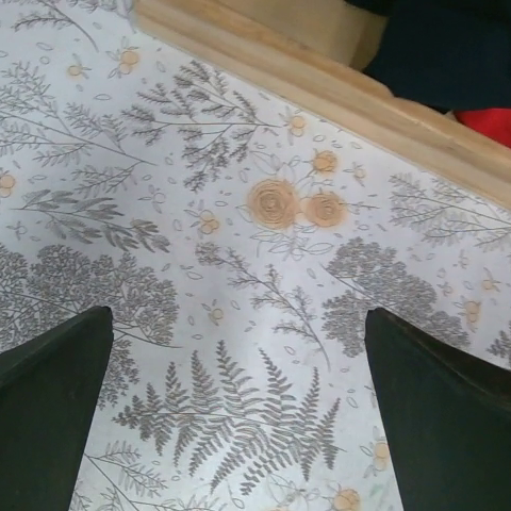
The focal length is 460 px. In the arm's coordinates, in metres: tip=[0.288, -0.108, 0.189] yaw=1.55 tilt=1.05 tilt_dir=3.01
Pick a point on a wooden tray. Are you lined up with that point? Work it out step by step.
Wooden tray: pixel (199, 26)
Spot straight below the gripper: (196, 329)
Gap right in the picture: about -0.005 m
Gap up in the picture: about 0.210 m
Picture right, in the arm's axes = (cos(yaw), sin(yaw)) = (cos(1.55), sin(1.55)) = (0.021, 1.000)
Picture up, in the arm's axes = (-sin(yaw), cos(yaw)) = (-1.000, 0.021)
Move = gap right * picture right + gap up * picture up = -0.005 * (0.021, 1.000) + 0.210 * (-1.000, 0.021) = (-0.210, -0.001) m
Target = tip + move = (0.288, -0.108) + (-0.210, -0.001) = (0.078, -0.109) m
Distance to move = sqrt((-0.210)^2 + (-0.001)^2) = 0.210 m
Lined up (within 0.02 m)? 0.210 >= 0.02, so no
